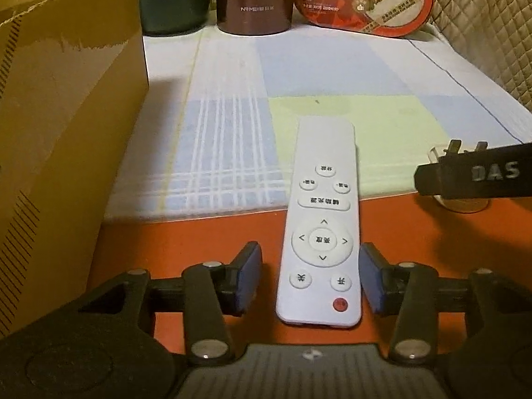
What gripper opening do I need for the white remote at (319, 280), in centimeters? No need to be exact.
4cm.
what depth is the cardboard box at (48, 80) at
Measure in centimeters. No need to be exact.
12cm.
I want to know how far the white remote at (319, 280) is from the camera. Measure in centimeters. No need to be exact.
15cm.
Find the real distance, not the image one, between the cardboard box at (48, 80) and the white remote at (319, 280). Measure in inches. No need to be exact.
6in.
